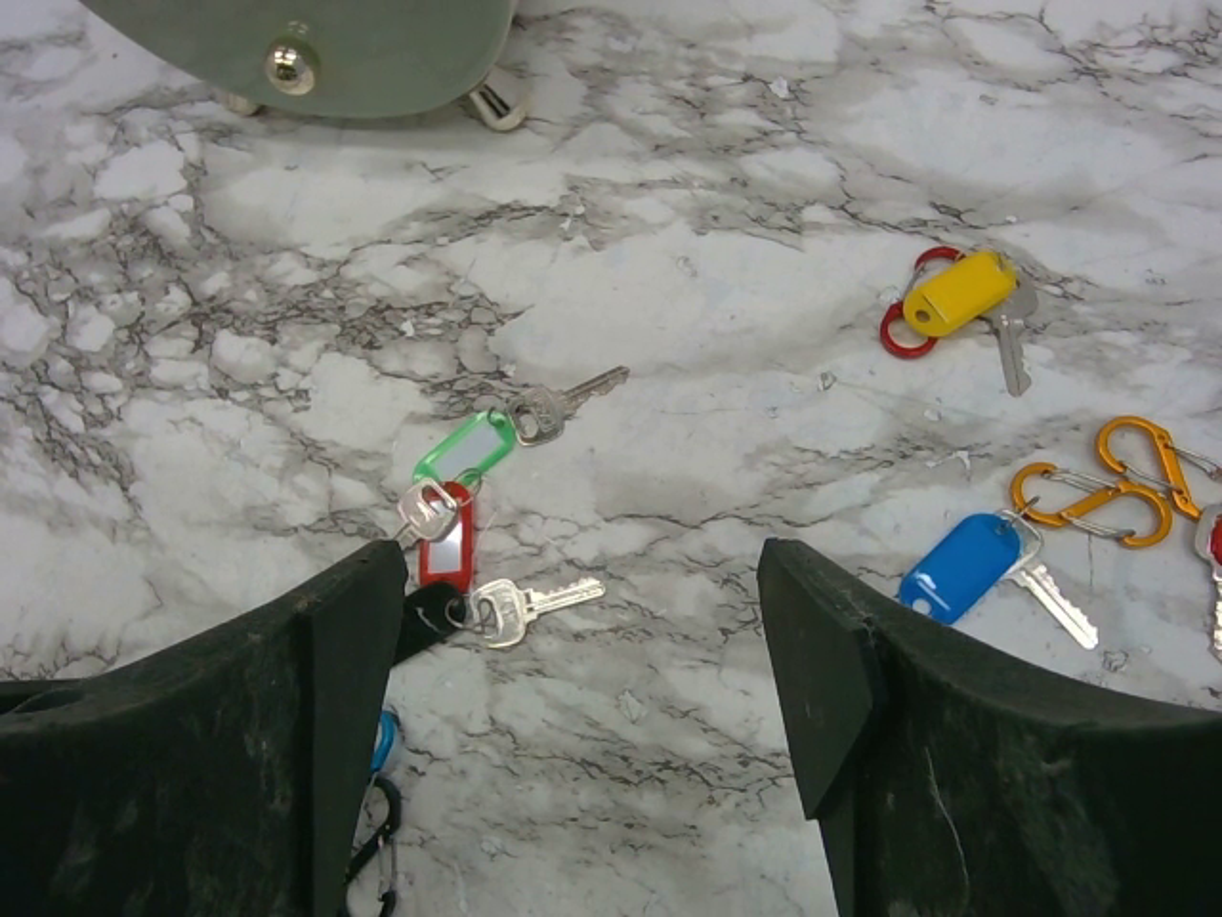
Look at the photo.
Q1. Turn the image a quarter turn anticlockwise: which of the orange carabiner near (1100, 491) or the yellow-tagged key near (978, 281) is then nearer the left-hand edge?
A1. The yellow-tagged key.

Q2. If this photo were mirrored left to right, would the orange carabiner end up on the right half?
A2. No.

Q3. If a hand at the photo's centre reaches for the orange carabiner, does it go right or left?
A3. Right.

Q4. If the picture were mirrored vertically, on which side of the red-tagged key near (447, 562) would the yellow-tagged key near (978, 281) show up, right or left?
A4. Right.

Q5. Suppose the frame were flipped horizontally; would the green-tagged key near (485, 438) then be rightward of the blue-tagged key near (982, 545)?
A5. Yes.

